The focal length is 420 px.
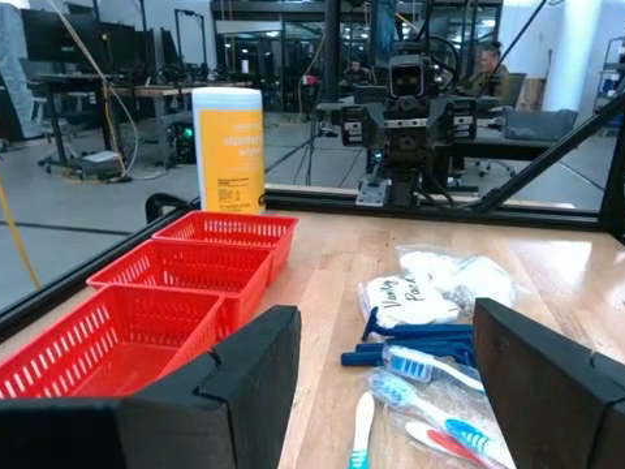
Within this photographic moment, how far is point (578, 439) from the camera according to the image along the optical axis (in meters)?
0.06

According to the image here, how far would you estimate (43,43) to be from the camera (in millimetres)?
3750

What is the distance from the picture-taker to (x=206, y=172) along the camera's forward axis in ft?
2.24

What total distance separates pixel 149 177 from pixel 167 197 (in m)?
3.81

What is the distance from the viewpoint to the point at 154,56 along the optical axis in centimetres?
455.1

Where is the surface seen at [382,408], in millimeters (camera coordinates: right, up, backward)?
(54, -134, -320)

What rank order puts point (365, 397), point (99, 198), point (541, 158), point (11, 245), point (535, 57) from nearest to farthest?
point (365, 397) → point (541, 158) → point (11, 245) → point (99, 198) → point (535, 57)

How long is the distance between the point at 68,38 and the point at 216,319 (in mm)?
4414

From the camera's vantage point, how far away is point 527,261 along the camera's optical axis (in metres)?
0.57

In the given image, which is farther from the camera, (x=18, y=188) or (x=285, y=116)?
(x=285, y=116)

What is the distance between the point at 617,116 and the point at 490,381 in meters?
0.76

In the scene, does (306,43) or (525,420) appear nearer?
(525,420)

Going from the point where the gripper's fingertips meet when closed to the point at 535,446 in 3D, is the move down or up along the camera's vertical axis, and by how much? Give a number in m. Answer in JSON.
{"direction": "down", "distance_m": 0.019}

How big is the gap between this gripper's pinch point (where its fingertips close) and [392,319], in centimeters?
31.0

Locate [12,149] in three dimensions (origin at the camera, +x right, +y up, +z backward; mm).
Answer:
(-3618, 1031, -5370)

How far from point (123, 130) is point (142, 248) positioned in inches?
183.56

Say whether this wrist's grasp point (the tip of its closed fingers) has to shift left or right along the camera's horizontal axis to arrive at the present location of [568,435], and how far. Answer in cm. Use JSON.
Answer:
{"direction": "right", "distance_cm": 2.2}

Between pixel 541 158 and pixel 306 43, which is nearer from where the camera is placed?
pixel 541 158

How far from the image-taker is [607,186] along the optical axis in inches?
26.24

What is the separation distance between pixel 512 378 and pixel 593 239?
703mm

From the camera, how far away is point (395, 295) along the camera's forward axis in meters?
0.43

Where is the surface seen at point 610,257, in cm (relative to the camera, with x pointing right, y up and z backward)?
(43.7, -3.4, -58.2)

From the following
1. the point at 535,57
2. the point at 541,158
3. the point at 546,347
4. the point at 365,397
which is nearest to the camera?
the point at 546,347

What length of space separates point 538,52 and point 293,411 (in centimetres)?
467.1

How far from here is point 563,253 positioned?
1.965ft

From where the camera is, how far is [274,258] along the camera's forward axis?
492mm

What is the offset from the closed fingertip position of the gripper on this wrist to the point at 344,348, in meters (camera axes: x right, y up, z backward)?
(0.012, -0.088, -0.289)
